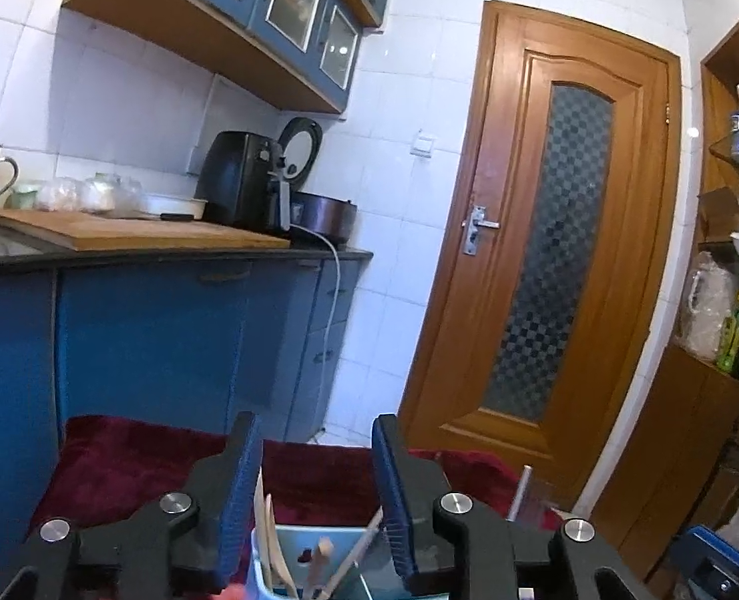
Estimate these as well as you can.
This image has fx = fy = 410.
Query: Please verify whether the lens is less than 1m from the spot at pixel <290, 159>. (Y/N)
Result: N
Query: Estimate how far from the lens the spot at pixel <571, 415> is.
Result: Around 1.4m
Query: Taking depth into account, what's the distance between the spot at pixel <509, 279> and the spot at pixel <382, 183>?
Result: Around 0.6m
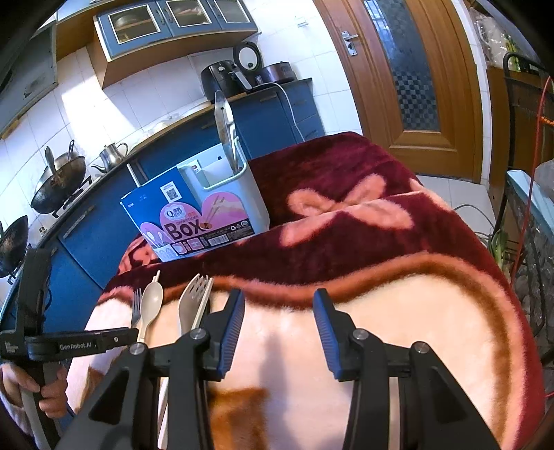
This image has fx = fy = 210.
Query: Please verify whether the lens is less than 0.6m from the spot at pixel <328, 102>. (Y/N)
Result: N
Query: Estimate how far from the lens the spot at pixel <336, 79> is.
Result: Around 1.1m
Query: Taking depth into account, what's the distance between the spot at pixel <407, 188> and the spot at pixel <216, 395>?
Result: Around 0.3m
